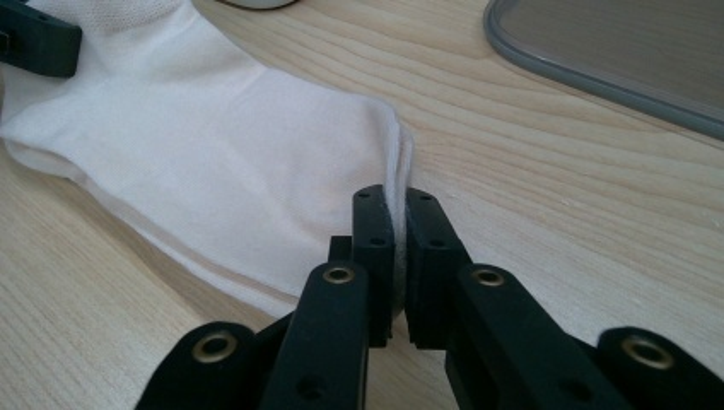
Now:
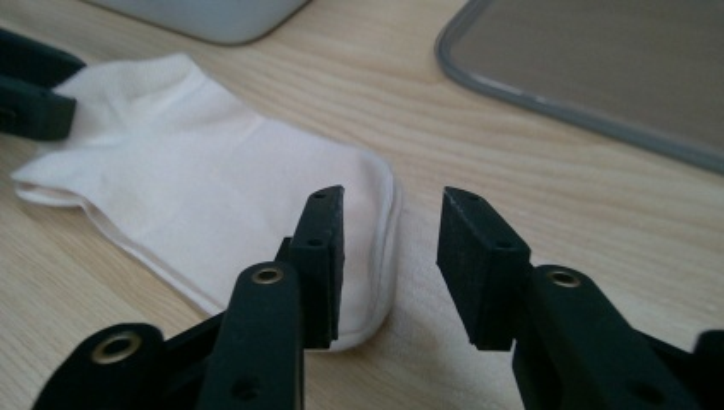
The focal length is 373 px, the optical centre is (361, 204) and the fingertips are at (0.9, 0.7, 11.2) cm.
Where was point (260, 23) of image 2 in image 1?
out of view
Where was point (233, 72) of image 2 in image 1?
[262, 39]
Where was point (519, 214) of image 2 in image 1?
[575, 205]
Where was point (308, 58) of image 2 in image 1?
[343, 27]
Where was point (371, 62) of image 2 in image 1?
[412, 32]
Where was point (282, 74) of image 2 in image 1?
[315, 42]
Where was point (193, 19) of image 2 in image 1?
out of view
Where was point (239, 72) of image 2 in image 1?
[269, 39]
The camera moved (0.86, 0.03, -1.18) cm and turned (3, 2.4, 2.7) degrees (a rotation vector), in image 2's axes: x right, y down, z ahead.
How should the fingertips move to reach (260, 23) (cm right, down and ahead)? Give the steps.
In image 1: out of view, so can't triangulate
Depth by eye ≈ 22.0 cm
Right of the camera = (x − centre x) × depth ÷ focal length = (260 − 361) × 22.0 ÷ 373 = -6.0 cm
Down from the camera = (y − centre y) × depth ÷ focal length = (23 − 204) × 22.0 ÷ 373 = -10.7 cm
From the fingertips = (right, down, depth) − fingertips = (-6.0, -10.7, 22.0) − (0.9, 0.7, 11.2) = (-6.9, -11.4, 10.8) cm
Would closing now pinch that exact spot? no
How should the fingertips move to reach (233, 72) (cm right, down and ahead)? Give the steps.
In image 1: (262, 39)
Lens distortion: small
Corrected for the turn = (262, 39) rotated by (-3, -2.4, -2.7) degrees = (240, 65)
Parallax in x = 240 − 233 = 7 px, too small to triangulate
Depth by eye ≈ 21.2 cm
Right of the camera ≈ -7.4 cm
Down from the camera ≈ -7.6 cm
From the fingertips = (right, down, depth) − fingertips = (-7.4, -7.6, 21.2) − (0.9, 0.7, 11.2) = (-8.3, -8.3, 10.0) cm
Would closing now pinch that exact spot? no
